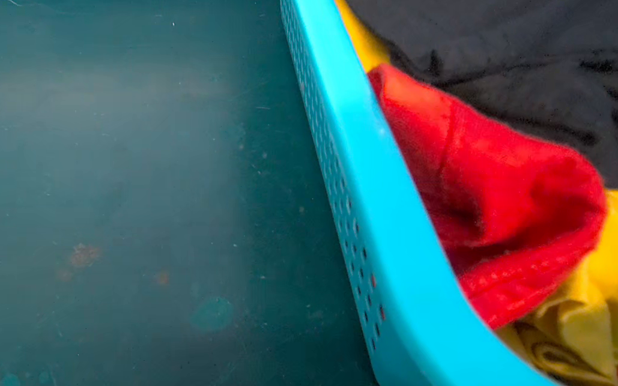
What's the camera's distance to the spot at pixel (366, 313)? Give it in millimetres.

Roughly 171 mm.

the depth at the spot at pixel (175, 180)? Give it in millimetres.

Roughly 215 mm.

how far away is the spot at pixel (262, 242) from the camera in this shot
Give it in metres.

Roughly 0.204 m.

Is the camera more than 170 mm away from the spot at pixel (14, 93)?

Yep.

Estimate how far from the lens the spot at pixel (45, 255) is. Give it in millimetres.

Roughly 169 mm.

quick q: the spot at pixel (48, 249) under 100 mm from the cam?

Nope.

